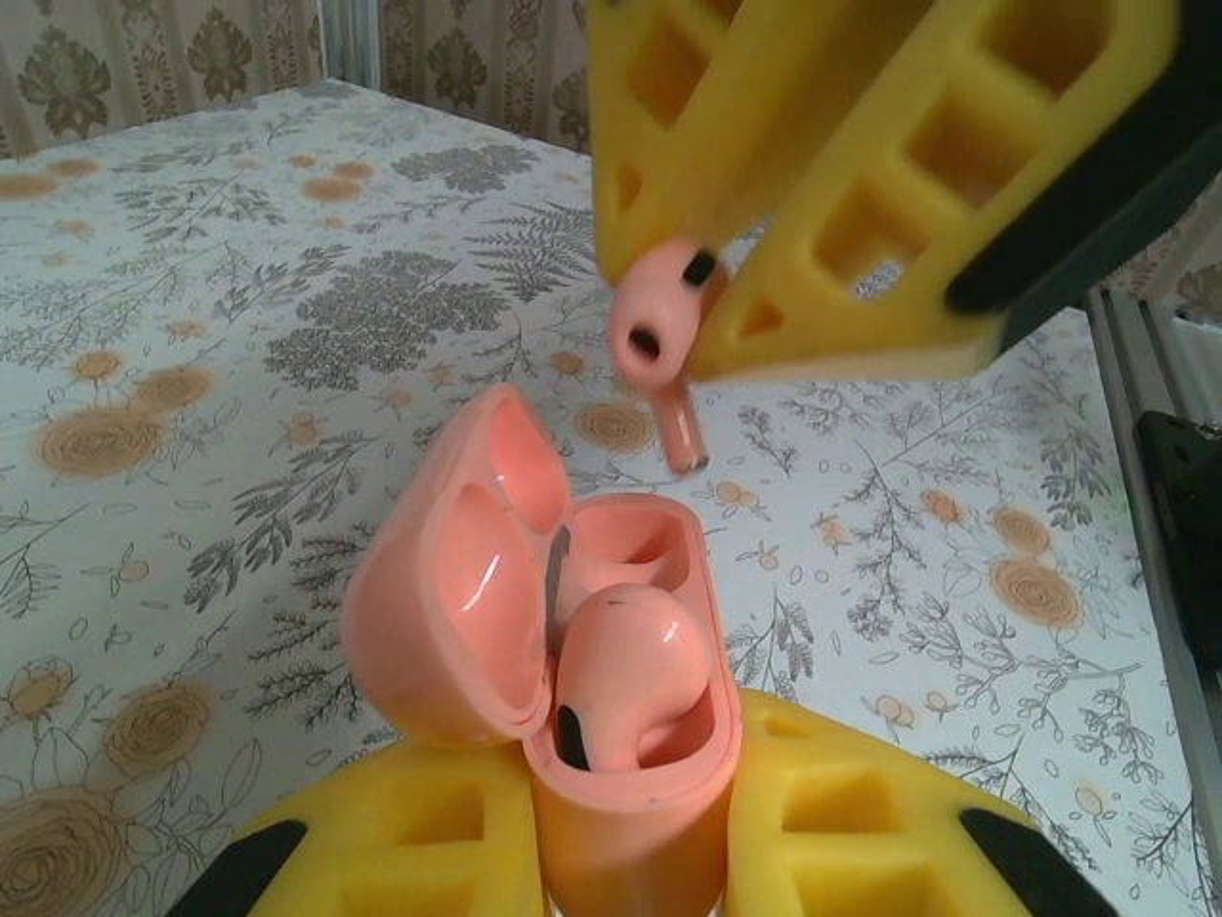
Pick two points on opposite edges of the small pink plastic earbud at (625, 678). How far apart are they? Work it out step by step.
Real span ~ 1.5 cm
Endpoints: (556, 678), (709, 678)
Span in pixels = 709 - 556 = 153 px
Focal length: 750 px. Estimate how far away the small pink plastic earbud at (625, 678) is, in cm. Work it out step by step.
Depth = focal length * real span / span in pixels = 750 * 1.5 / 153 = 7.4 cm
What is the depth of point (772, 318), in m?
0.089
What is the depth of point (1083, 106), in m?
0.062
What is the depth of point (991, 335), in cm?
7.2
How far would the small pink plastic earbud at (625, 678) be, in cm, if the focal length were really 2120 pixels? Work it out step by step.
Depth = focal length * real span / span in pixels = 2120 * 1.5 / 153 = 20.8 cm
